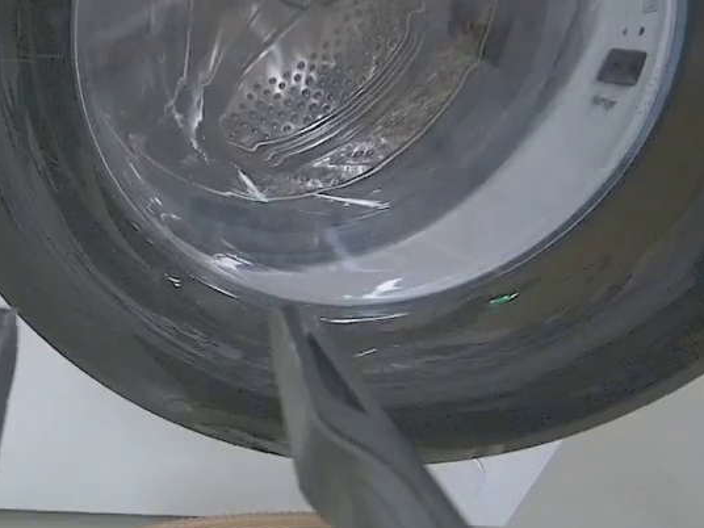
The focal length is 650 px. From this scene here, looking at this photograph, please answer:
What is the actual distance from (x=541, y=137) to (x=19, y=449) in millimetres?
475

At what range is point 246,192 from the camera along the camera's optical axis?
476 millimetres

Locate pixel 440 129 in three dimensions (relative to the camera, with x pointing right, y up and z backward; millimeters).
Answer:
(59, 94, -496)

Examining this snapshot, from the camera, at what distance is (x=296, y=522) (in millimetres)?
492

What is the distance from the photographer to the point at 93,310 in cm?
40.9

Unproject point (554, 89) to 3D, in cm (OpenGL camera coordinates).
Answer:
(12.6, 11.2, -47.3)

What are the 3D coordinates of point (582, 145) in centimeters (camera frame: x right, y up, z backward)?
(14.6, 7.8, -48.6)

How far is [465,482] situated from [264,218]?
34.4 centimetres

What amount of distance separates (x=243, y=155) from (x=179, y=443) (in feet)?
0.85

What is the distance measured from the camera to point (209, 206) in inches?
18.30

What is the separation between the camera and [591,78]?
47.1cm

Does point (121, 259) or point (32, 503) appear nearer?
point (121, 259)

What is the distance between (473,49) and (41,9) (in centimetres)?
28.2

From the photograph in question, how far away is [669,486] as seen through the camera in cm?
89.4

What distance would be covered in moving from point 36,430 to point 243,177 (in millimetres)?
278

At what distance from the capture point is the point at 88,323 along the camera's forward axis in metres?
0.41

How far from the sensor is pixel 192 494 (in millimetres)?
587

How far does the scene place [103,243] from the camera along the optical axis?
0.41m

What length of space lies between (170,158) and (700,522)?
75.7 centimetres

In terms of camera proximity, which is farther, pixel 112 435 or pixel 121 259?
pixel 112 435
